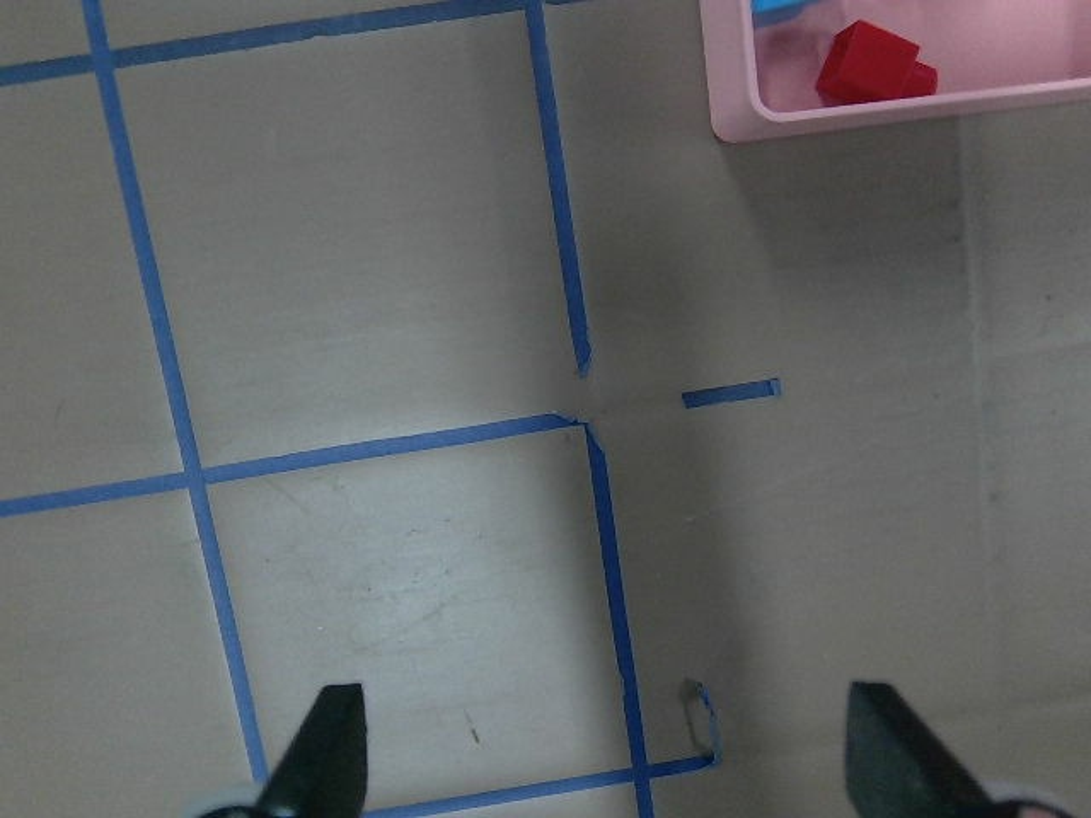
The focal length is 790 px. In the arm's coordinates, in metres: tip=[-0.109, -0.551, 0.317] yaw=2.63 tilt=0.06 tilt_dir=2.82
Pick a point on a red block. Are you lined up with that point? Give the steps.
Red block: at (871, 67)
Going straight down, the gripper lands at: (545, 452)
Offset right in the picture ≈ 0.180 m
Offset up in the picture ≈ 0.211 m
Picture right, in the arm's axes = (cos(yaw), sin(yaw)) = (cos(2.63), sin(2.63)) = (-0.872, 0.490)
Picture up, in the arm's axes = (-sin(yaw), cos(yaw)) = (-0.490, -0.872)
Move = offset right × picture right + offset up × picture up = 0.180 × (-0.872, 0.490) + 0.211 × (-0.490, -0.872) = (-0.260, -0.096) m
Goal = tip + move = (-0.109, -0.551) + (-0.260, -0.096) = (-0.369, -0.647) m
Distance to move = √((-0.260)² + (-0.096)²) = 0.277 m
Lined up (within 0.02 m)? 0.277 ≥ 0.02, so no
